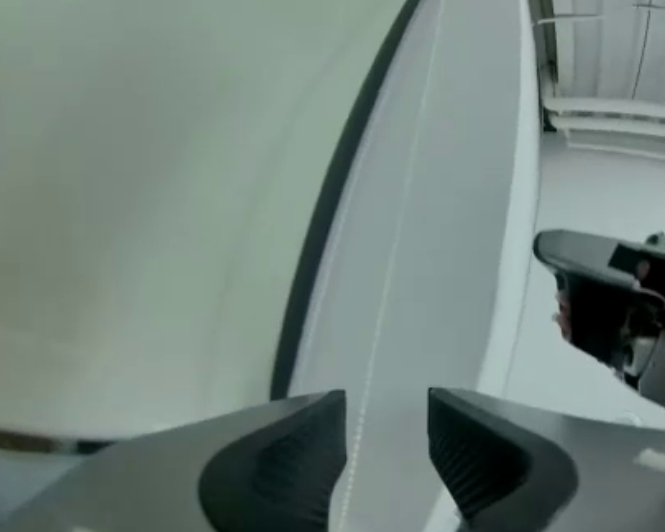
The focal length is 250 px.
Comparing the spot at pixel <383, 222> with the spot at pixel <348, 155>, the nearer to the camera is the spot at pixel <383, 222>.
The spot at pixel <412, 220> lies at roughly 264 mm from the camera.
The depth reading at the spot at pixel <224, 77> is 235 mm.
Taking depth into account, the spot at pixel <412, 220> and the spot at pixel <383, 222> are 40 mm apart.
